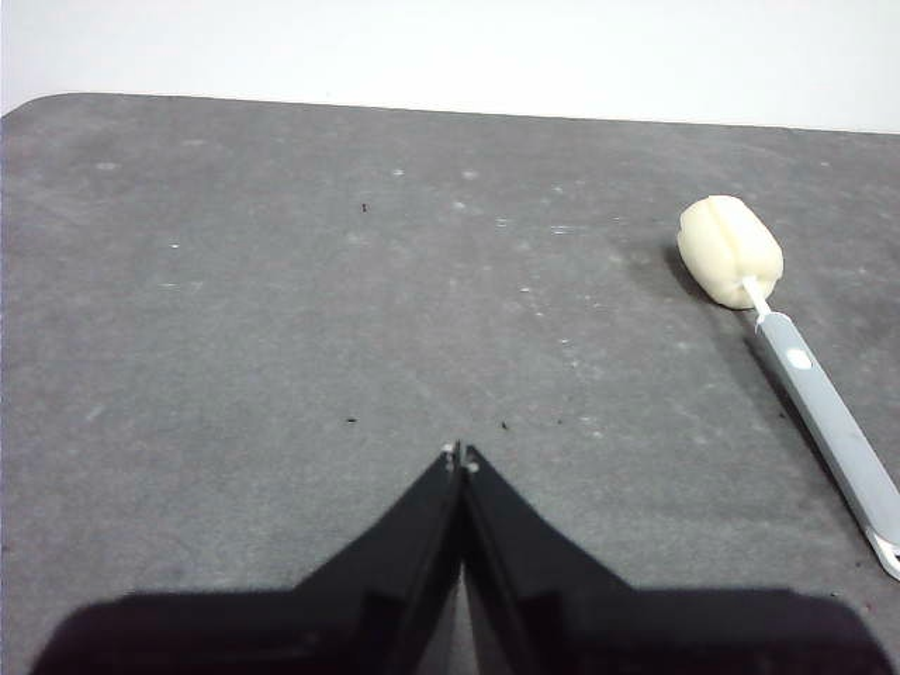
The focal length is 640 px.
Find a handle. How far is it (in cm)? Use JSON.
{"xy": [866, 485], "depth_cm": 27.4}
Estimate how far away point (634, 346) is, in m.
0.367
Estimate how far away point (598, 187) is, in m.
0.570
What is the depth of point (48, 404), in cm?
29.0
